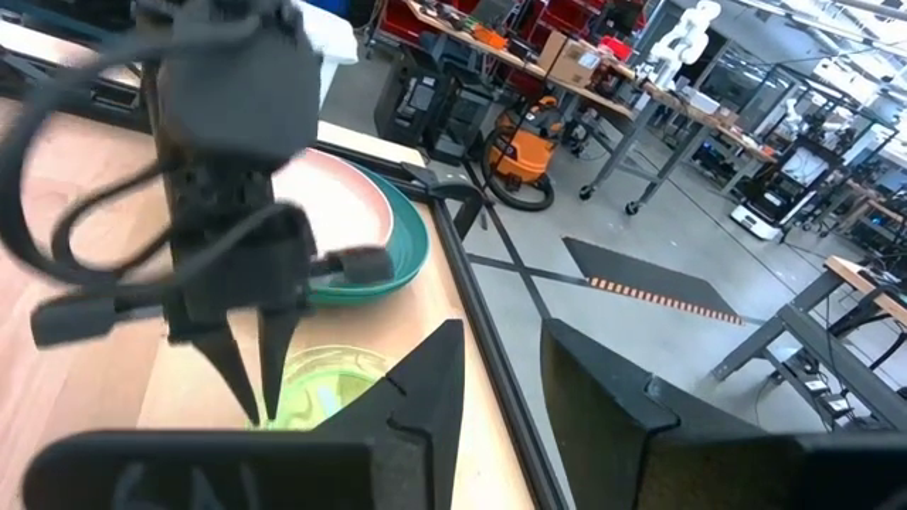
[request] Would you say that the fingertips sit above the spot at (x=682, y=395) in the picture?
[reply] yes
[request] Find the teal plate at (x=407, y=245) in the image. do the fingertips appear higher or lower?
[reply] lower
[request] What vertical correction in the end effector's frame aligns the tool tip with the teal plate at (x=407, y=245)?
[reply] down: 4.7 in
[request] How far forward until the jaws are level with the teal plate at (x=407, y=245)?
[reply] 16.3 in
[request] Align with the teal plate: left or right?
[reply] left
